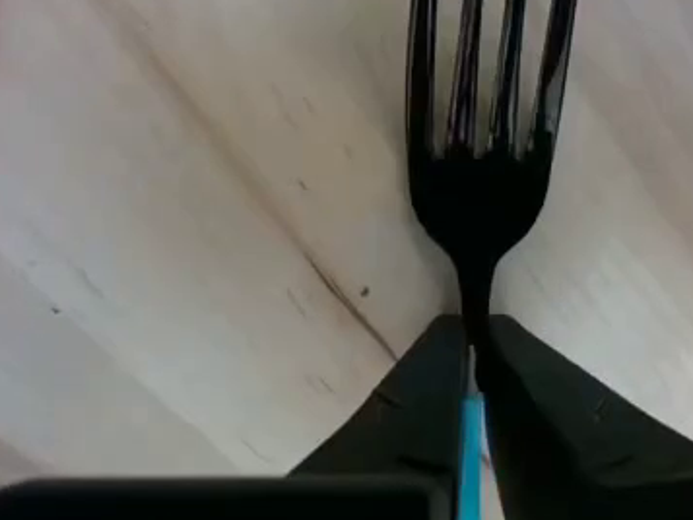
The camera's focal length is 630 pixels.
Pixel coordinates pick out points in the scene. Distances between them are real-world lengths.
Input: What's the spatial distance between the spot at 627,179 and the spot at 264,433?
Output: about 2.5 inches
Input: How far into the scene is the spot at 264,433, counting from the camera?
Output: about 3.8 inches
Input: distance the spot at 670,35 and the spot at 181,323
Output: about 2.9 inches
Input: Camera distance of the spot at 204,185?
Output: about 3.3 inches
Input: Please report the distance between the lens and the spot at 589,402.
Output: about 2.8 inches
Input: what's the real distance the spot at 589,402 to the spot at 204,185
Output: about 2.2 inches
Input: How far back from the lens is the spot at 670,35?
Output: about 2.9 inches
